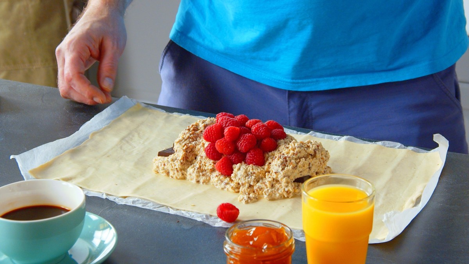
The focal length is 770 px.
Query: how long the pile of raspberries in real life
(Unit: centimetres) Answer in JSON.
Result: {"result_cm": 8.5}
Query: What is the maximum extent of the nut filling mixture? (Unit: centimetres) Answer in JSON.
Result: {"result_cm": 17.9}
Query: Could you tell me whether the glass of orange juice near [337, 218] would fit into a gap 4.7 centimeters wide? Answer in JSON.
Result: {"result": false}
